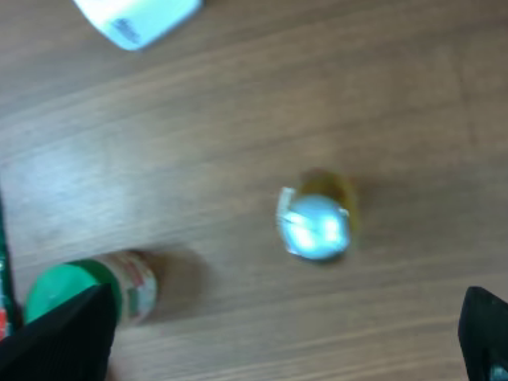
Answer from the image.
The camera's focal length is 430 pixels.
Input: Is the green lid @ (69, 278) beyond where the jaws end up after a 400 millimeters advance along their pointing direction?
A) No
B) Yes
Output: A)
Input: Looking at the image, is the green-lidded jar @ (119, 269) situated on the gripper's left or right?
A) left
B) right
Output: A)
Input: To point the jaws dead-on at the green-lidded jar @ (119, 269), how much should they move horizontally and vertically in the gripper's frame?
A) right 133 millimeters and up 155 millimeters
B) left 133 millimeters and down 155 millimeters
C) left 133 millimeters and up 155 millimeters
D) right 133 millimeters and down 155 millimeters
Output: B)
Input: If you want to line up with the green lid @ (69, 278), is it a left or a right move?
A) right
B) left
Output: B)
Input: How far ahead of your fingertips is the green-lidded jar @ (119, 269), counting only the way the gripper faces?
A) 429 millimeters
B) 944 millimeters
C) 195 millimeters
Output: C)
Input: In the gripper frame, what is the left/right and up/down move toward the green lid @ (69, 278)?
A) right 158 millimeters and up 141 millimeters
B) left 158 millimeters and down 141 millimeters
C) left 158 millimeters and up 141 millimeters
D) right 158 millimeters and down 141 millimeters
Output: B)
